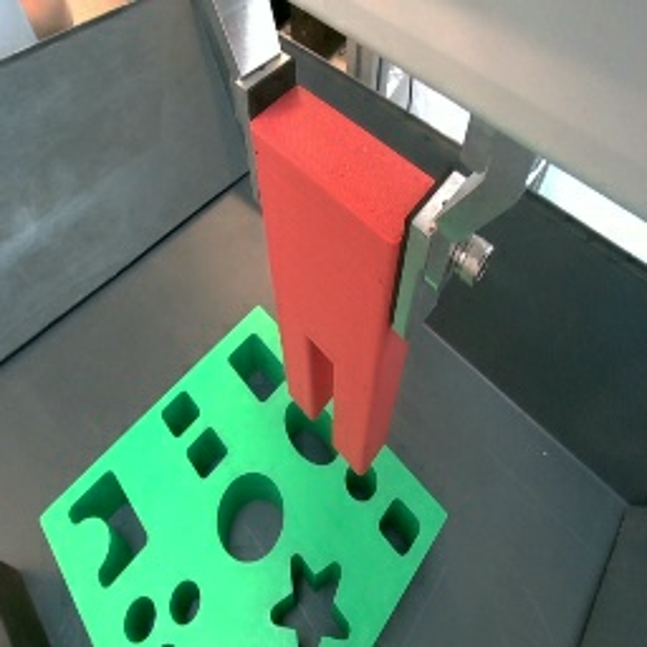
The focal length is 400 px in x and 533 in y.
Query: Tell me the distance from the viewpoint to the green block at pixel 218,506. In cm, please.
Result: approximately 31.0 centimeters
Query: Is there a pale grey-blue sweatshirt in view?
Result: nope
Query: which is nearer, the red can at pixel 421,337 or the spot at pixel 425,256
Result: not visible
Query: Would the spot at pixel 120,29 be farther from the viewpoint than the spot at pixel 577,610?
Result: yep
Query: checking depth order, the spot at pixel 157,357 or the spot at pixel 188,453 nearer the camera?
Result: the spot at pixel 188,453
